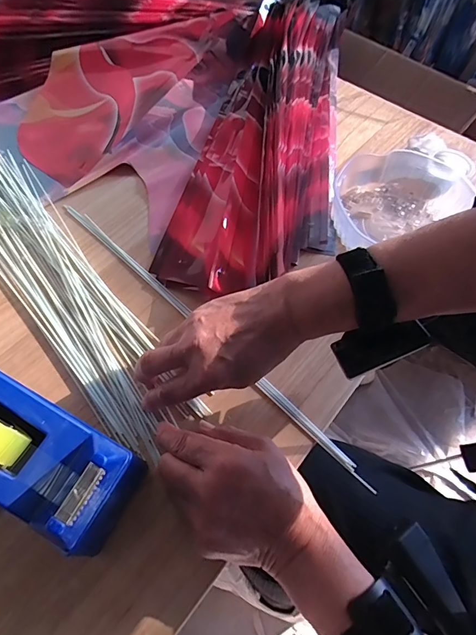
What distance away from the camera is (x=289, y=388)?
35.3cm

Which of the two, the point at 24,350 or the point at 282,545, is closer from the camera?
the point at 282,545

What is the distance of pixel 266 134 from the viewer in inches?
18.73

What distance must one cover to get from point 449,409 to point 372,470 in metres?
0.654

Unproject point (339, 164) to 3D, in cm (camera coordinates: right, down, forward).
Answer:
(13.2, -20.2, 50.7)

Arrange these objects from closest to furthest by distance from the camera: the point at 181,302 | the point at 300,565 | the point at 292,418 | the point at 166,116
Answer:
the point at 300,565, the point at 292,418, the point at 181,302, the point at 166,116

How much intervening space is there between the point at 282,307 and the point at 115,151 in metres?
0.345

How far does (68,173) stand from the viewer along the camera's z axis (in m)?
0.461

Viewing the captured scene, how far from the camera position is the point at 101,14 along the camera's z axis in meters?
0.563

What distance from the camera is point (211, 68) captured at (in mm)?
606

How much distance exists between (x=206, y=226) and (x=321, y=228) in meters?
0.131

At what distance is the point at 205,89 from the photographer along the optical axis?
563 mm

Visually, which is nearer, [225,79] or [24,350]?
[24,350]

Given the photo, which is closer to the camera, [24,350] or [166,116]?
[24,350]

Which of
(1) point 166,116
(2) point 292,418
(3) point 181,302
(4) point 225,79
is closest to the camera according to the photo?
(2) point 292,418

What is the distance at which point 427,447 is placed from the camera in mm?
858

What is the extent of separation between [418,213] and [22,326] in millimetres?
456

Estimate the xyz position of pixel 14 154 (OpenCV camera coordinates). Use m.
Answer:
(-0.283, -0.207, 0.462)

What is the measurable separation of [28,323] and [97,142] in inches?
10.23

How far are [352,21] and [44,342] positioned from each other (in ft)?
3.022

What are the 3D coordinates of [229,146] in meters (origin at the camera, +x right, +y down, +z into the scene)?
(-0.012, -0.214, 0.473)

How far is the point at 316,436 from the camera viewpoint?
0.335 metres

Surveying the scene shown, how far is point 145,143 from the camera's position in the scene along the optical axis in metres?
0.489
